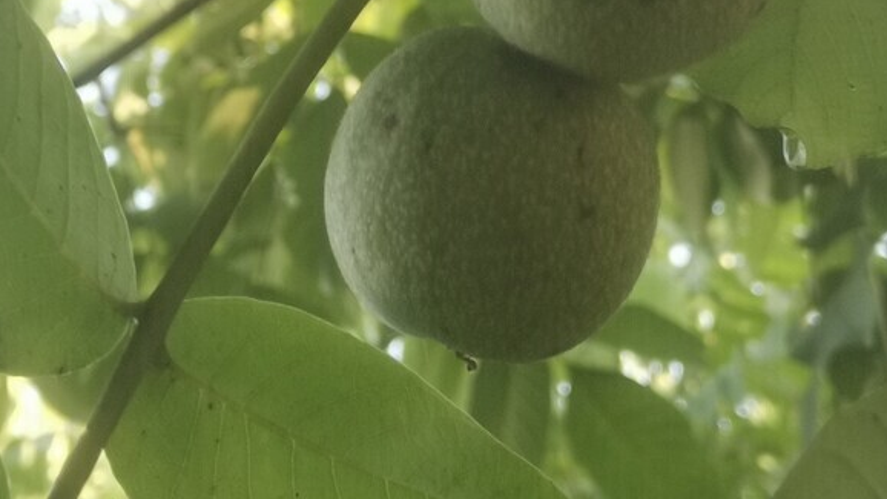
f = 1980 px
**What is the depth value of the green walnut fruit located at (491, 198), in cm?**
26.3 centimetres

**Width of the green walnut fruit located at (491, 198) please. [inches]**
1.8 inches

